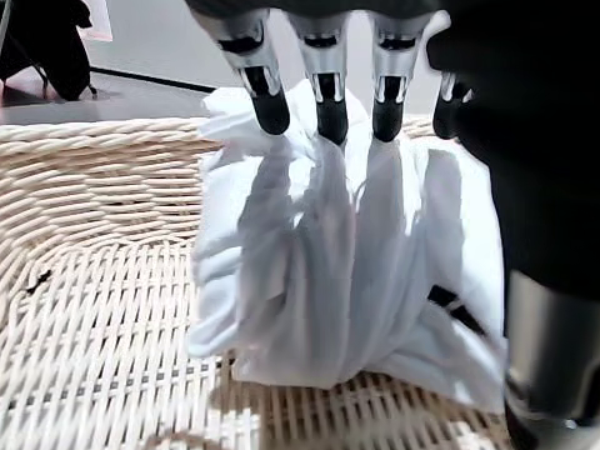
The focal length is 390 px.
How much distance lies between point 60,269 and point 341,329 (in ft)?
0.583

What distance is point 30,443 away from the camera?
0.165 metres

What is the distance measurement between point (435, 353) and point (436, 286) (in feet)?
0.092

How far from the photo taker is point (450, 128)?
0.117 m

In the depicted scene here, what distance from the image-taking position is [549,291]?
59 millimetres

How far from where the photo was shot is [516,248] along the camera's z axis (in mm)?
60

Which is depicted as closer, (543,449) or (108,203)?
(543,449)

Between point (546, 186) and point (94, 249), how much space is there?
9.91 inches

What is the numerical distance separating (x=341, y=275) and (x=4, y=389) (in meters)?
0.160

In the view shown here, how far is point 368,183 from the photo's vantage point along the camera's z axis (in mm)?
146

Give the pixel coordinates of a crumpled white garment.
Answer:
[330, 258]

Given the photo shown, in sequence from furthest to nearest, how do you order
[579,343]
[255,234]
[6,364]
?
[6,364] > [255,234] > [579,343]

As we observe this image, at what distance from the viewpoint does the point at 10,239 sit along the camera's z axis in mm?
223

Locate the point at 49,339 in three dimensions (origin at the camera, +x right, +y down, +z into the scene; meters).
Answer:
(-0.122, 0.057, 0.205)

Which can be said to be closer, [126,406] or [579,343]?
[579,343]

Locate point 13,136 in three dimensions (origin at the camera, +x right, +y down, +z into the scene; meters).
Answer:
(-0.139, -0.043, 0.209)

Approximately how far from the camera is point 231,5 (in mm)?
78

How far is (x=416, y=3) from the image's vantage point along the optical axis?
0.065 m
